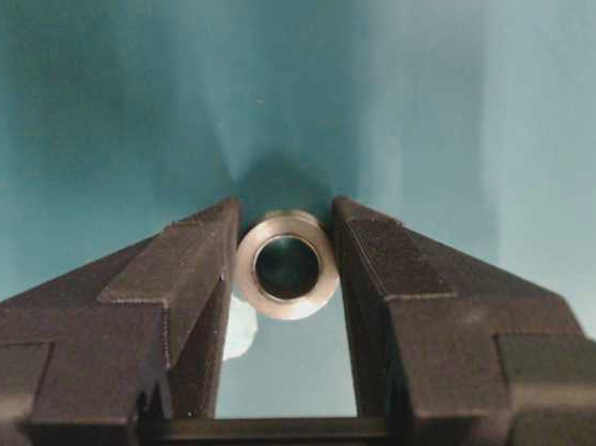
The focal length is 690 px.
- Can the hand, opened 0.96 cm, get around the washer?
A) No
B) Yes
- A
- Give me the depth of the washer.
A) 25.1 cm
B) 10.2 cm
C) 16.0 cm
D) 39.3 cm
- C
